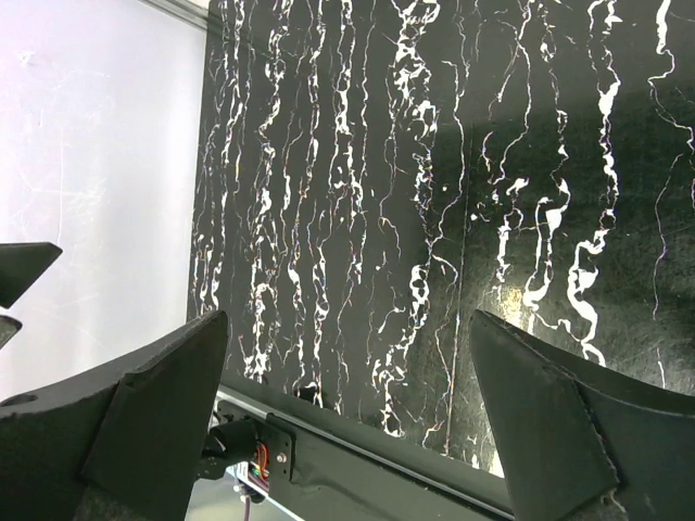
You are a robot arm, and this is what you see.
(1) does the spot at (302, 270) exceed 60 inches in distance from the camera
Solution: No
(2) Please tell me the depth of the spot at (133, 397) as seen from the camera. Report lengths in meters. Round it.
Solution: 0.09 meters
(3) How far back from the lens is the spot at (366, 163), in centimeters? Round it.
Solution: 55 centimeters
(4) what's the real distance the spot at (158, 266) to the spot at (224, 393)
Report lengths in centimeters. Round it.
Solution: 29 centimeters
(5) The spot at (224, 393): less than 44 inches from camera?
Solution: Yes
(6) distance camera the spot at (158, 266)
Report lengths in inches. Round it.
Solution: 33 inches
